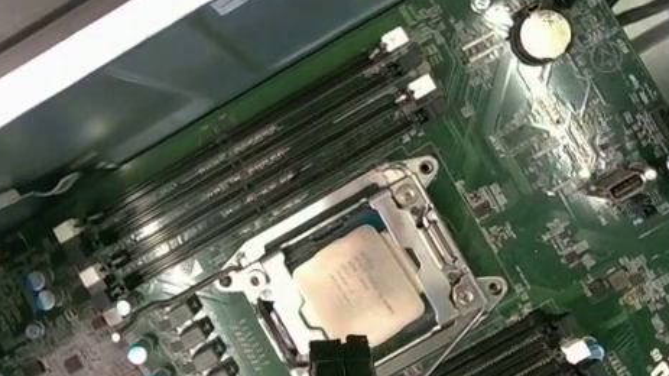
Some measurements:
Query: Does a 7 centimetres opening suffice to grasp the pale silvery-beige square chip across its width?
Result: yes
